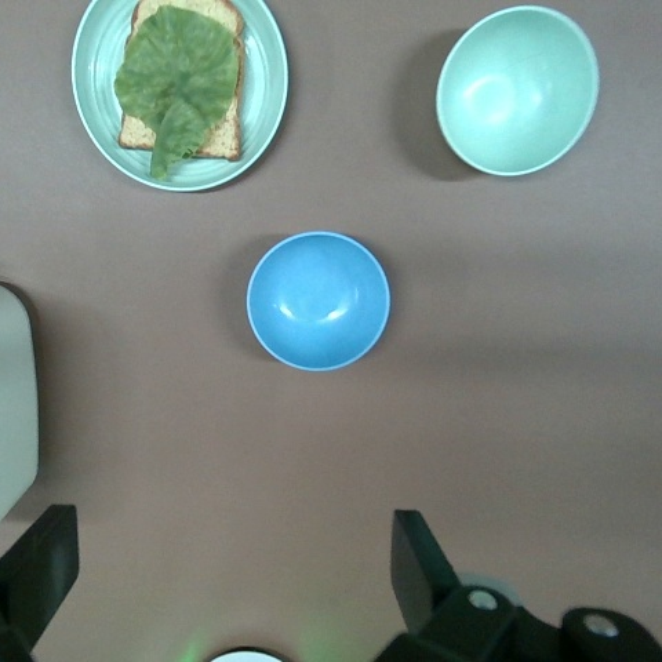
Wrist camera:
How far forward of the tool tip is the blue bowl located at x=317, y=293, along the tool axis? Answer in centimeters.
Around 39.8 cm
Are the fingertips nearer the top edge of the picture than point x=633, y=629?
Yes
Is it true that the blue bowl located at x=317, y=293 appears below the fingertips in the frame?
No
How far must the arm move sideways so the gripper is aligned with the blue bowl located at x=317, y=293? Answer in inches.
Right by 2.4 in
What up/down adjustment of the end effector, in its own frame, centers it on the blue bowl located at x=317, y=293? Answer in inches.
Up by 2.9 in
